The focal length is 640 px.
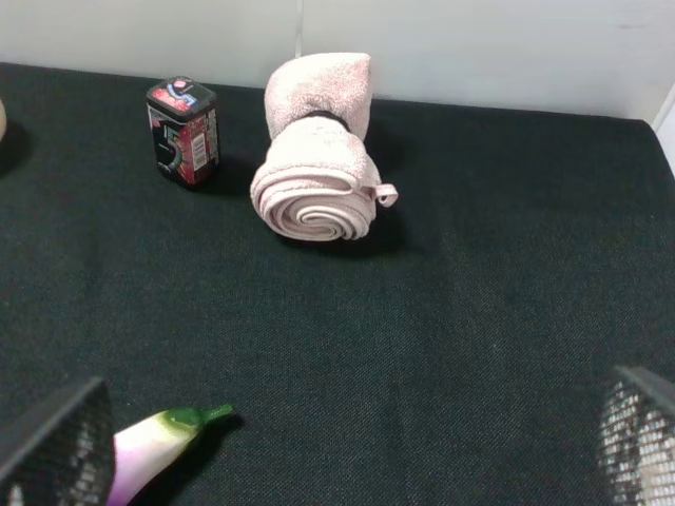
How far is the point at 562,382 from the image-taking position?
452 millimetres

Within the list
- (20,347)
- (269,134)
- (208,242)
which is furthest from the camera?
(269,134)

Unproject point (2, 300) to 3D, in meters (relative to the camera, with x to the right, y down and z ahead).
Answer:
(-0.232, 0.033, 0.448)

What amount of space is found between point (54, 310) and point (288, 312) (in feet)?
0.527

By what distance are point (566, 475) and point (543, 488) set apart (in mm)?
19

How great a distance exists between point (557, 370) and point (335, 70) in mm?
289

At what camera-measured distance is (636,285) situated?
524 millimetres

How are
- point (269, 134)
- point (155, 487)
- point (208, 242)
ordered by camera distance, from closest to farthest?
point (155, 487)
point (208, 242)
point (269, 134)

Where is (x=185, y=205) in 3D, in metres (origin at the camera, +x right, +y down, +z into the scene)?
(-0.127, -0.040, 0.530)

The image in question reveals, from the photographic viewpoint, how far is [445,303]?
0.489 metres

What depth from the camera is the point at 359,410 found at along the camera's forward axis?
420 millimetres

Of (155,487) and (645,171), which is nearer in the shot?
(155,487)

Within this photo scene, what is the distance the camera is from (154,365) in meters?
0.426

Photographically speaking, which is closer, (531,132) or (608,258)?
(608,258)

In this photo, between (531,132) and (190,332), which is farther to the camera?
(531,132)

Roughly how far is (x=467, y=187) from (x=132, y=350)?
1.059 feet

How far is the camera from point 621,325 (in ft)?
1.618

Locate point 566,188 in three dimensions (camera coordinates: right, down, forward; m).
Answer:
(0.210, -0.061, 0.598)

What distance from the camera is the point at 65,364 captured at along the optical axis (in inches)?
16.52

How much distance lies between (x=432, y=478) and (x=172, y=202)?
0.976 ft

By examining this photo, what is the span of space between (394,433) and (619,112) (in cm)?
47.2

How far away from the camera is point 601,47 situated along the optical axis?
0.643 m

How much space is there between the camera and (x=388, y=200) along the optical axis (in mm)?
485
